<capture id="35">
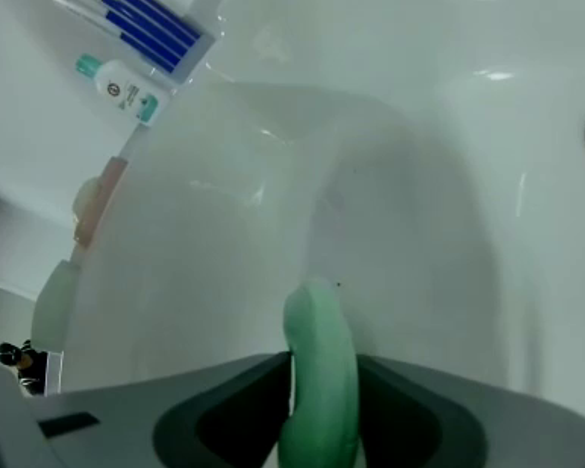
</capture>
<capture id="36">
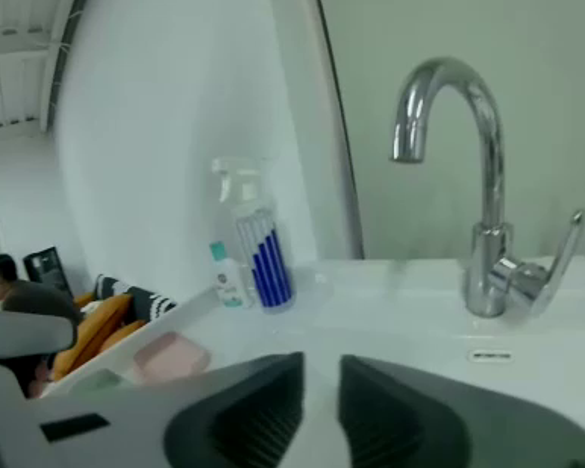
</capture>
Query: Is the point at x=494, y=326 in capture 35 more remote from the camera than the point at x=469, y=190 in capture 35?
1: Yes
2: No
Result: 2
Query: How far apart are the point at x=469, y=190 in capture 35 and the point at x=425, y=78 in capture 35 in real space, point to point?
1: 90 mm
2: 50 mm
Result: 1
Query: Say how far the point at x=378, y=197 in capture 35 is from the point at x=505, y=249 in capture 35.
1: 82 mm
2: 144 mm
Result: 1
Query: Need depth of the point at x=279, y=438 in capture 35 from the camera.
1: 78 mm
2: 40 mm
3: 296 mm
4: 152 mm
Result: 1
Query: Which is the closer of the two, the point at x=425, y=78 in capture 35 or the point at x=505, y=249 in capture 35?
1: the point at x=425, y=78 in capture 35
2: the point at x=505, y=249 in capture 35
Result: 2
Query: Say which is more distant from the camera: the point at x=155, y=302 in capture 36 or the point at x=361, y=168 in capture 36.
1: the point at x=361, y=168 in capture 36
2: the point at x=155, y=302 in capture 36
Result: 2
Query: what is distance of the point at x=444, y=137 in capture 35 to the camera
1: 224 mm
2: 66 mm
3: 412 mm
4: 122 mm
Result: 4
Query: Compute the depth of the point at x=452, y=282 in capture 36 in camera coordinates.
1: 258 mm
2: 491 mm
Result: 1
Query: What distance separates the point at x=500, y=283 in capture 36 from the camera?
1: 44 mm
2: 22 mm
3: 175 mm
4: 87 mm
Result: 3
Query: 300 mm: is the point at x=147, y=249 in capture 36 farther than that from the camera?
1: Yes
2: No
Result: 1
